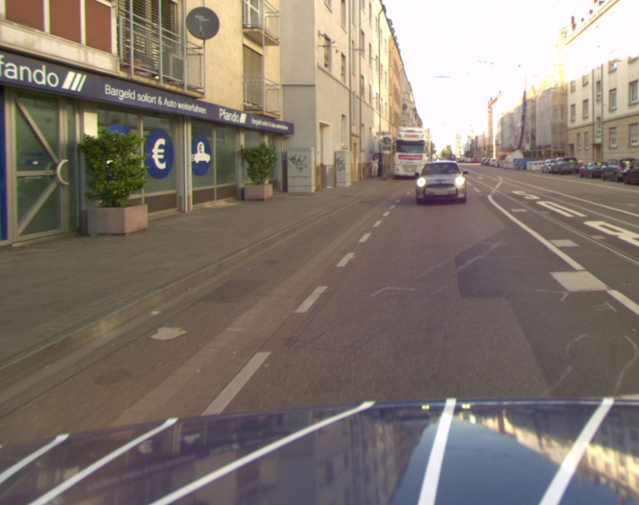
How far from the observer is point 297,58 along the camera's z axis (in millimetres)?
19423

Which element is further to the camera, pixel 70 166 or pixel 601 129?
pixel 601 129

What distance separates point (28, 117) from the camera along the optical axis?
8.91 metres

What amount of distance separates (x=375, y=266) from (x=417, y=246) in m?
1.63

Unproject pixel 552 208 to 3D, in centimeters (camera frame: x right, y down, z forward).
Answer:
(714, -120, 1308)

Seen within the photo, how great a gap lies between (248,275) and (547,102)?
51317mm

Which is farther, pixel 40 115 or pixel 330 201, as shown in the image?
pixel 330 201

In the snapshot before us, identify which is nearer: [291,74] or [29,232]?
[29,232]

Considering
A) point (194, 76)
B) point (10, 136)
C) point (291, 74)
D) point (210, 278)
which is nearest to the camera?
point (210, 278)

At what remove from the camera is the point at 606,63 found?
33.4 meters

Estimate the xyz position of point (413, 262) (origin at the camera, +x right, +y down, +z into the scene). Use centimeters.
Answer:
(157, 18, 759)

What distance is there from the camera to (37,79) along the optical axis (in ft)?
26.5

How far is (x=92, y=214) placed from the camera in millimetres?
10251

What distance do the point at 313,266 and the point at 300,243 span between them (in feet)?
6.34

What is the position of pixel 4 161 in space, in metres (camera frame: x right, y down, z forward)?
(-4.52, -1.49, 8.52)

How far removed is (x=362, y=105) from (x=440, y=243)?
2331 cm

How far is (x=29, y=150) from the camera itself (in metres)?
9.58

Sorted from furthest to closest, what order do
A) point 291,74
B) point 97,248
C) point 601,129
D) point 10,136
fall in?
point 601,129 → point 291,74 → point 97,248 → point 10,136

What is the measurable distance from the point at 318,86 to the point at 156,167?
9913 mm

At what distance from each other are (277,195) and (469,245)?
12135mm

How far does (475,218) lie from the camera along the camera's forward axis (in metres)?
12.1

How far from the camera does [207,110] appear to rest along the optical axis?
12.9 metres

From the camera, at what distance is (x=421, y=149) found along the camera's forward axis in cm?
3207
